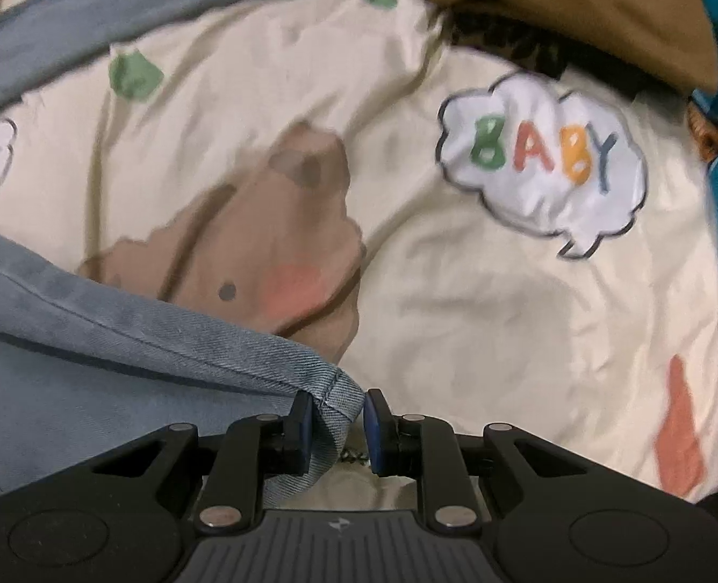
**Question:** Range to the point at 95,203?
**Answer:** That's 22.5 centimeters.

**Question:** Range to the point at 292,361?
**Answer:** That's 14.3 centimeters.

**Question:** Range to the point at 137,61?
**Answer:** That's 25.2 centimeters.

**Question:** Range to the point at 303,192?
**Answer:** That's 21.9 centimeters.

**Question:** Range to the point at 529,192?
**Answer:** That's 22.8 centimeters.

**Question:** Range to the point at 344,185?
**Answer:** That's 22.5 centimeters.

